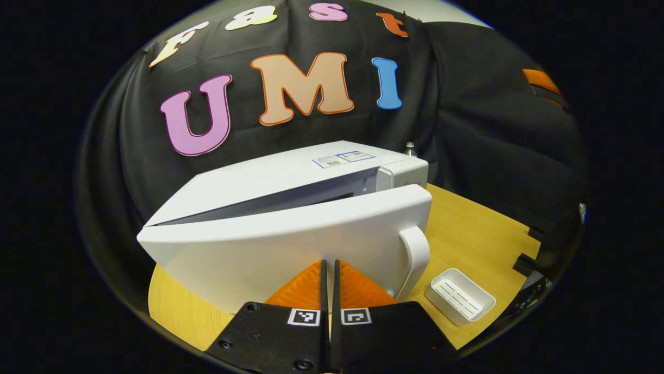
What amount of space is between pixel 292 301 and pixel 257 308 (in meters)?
0.023

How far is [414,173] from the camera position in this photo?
0.219 metres

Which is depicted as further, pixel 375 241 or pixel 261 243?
pixel 375 241

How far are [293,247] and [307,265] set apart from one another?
26 mm

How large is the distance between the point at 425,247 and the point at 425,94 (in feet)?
3.088

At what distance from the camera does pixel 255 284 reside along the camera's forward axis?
124 mm

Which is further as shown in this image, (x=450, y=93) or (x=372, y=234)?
(x=450, y=93)

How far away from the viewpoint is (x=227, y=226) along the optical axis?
115 mm

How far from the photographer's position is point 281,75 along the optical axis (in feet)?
1.492

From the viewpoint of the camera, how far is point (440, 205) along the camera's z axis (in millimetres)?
521

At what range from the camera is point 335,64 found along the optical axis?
1.628 ft

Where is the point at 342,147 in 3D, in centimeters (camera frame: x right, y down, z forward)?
(2.3, -9.6, 35.9)

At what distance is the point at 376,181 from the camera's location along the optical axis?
22.9 centimetres

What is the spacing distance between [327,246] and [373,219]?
43 millimetres

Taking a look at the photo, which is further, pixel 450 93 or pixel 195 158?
pixel 450 93

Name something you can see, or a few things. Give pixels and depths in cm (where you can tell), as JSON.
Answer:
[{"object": "small white tray", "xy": [459, 296]}, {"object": "handle", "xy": [415, 255], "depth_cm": 12.6}, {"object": "table", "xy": [476, 228]}, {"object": "microwave", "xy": [288, 207]}]

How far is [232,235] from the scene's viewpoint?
0.351 ft

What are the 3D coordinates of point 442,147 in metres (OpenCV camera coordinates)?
(0.652, -0.267, 0.837)
